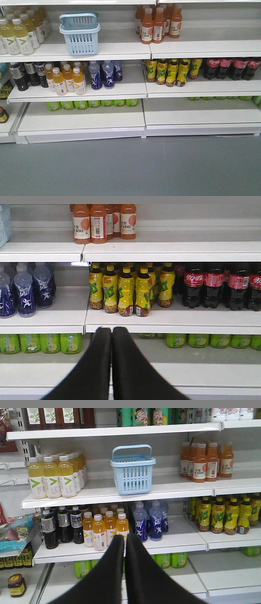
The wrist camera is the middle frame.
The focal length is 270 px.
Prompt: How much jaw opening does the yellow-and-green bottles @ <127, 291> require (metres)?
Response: 0.059 metres wide.

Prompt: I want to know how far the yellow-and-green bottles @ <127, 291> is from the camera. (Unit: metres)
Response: 1.070 metres, roughly.

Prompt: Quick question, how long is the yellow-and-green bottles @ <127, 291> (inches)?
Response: 8.1 inches end to end.

